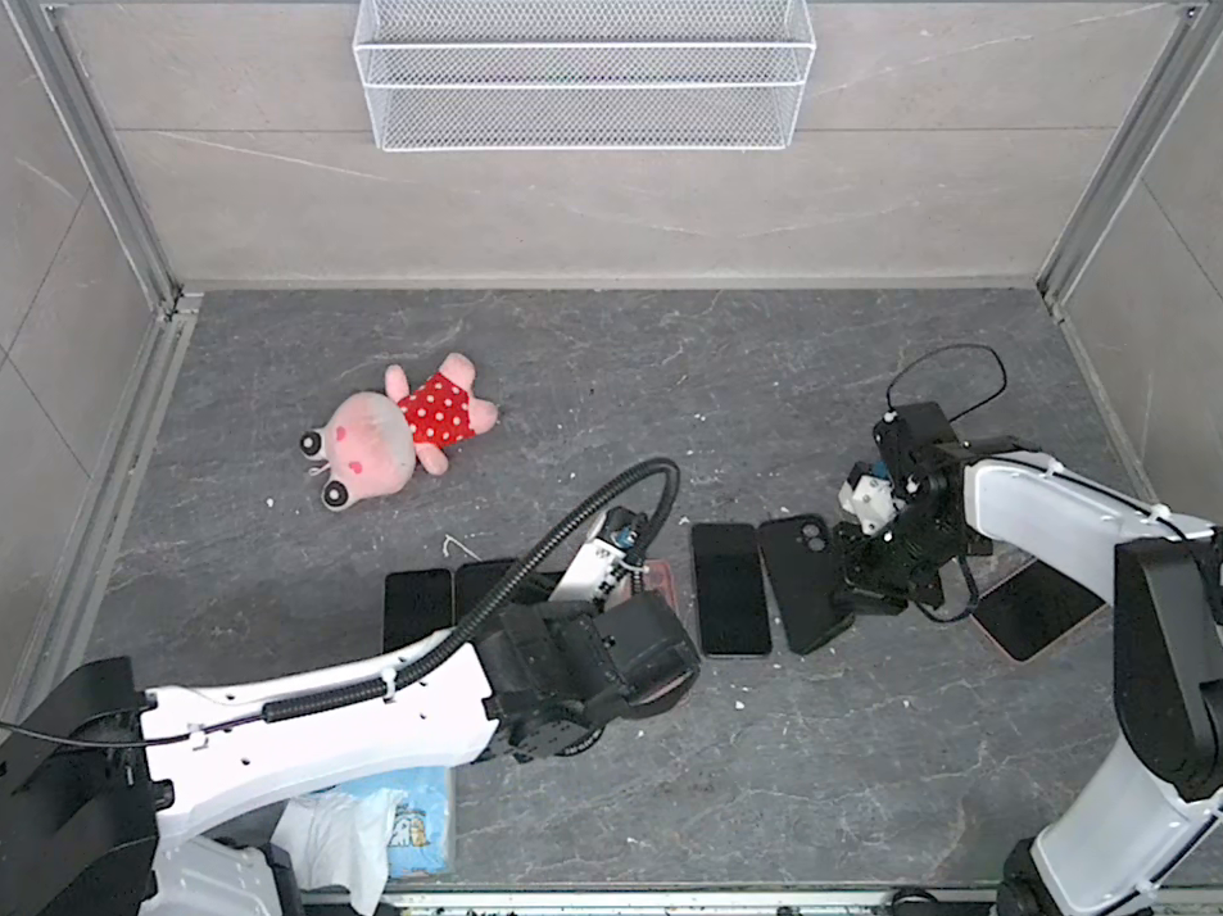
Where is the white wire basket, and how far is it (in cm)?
(611, 76), 102.6 cm
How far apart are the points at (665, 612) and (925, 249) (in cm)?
83.0
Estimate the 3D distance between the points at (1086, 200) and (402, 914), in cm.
109.6
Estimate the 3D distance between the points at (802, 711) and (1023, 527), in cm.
33.2
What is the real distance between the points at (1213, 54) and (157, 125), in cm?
116.1
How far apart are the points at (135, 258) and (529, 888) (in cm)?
87.4
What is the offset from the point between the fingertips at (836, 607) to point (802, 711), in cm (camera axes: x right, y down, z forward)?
-4.6, 8.5, -5.0
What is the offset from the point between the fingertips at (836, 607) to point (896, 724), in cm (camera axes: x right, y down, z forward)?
4.1, 9.5, -5.5
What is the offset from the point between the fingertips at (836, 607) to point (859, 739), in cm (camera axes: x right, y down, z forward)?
0.3, 10.6, -6.4
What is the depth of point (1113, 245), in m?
1.188
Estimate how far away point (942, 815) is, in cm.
82.3
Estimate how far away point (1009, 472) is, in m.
0.663
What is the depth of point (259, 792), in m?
0.458
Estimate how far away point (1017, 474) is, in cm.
66.1
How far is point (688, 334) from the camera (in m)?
1.189
